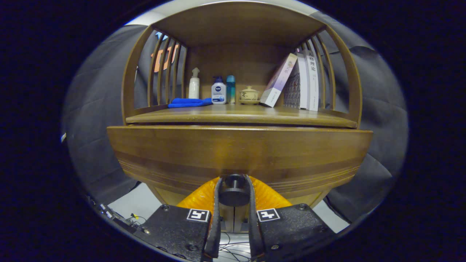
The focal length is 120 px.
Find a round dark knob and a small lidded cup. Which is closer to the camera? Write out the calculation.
Round dark knob: pixel (234, 193), depth: about 10.7 cm
Small lidded cup: pixel (249, 94), depth: about 41.1 cm
Compare the depths: 10.7 < 41.1
Closer to the camera: round dark knob
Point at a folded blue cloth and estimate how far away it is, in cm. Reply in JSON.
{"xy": [189, 102], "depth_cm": 36.6}
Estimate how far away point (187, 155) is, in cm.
15.6
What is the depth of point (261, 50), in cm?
40.2
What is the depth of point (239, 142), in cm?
14.6
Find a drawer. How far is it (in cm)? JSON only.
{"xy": [238, 154], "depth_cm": 15.0}
